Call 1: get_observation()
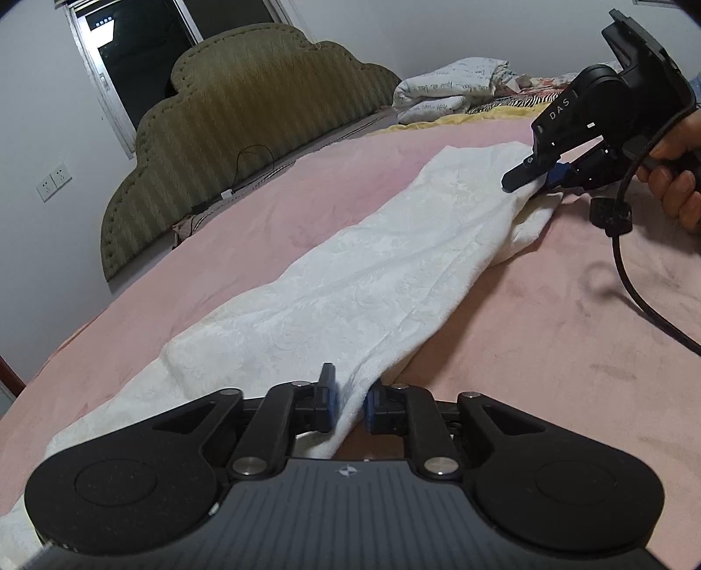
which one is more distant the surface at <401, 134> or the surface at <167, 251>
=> I think the surface at <167, 251>.
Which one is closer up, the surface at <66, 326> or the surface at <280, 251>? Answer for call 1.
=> Looks like the surface at <280, 251>.
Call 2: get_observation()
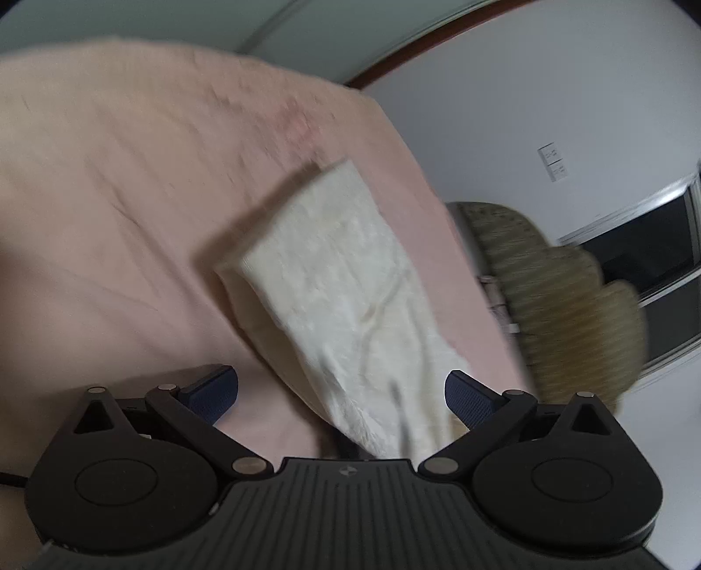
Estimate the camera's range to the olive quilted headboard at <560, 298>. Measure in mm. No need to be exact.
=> About 1433 mm from the camera.
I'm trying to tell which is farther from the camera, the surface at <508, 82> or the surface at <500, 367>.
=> The surface at <508, 82> lies farther out.
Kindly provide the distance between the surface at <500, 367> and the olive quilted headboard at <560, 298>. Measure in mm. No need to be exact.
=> I'd say 1032 mm.
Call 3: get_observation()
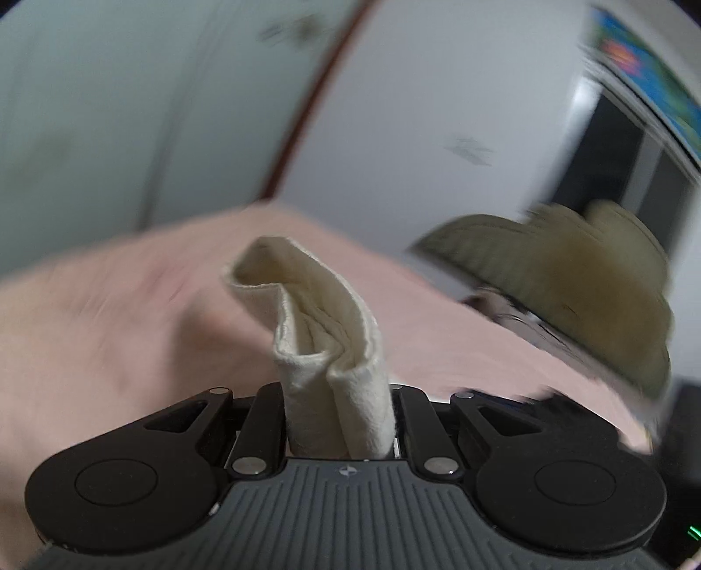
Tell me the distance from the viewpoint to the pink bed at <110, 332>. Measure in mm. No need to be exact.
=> The camera is 199 mm from the pink bed at <110, 332>.
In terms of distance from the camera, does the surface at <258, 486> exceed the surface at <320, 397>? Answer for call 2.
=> no
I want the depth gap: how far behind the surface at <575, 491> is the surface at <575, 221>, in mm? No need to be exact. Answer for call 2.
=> Estimated 1265 mm.
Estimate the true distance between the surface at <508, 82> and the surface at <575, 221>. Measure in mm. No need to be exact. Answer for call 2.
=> They're about 754 mm apart.
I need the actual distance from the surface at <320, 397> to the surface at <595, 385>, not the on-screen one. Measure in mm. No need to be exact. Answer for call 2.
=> Close to 2121 mm.
